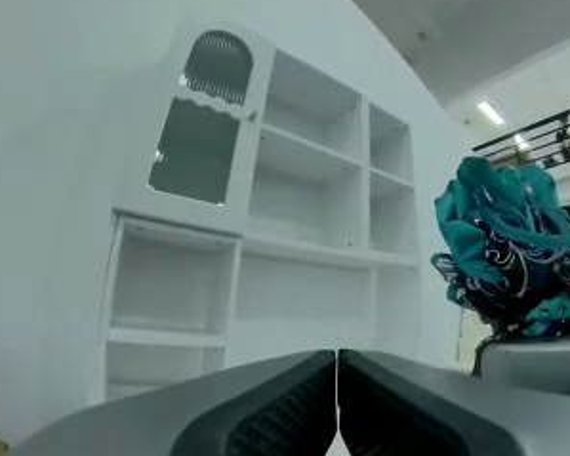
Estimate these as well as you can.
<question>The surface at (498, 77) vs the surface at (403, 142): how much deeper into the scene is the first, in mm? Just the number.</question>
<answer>3082</answer>
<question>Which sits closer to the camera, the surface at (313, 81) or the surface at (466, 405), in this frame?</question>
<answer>surface at (466, 405)</answer>
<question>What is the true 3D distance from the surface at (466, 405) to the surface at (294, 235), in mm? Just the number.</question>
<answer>1056</answer>
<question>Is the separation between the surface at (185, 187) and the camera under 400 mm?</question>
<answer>No.</answer>
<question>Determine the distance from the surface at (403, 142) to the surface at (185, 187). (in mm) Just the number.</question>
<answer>977</answer>
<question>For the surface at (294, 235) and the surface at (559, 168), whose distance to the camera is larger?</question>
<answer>surface at (559, 168)</answer>
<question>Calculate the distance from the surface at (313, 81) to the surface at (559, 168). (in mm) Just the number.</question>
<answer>4871</answer>
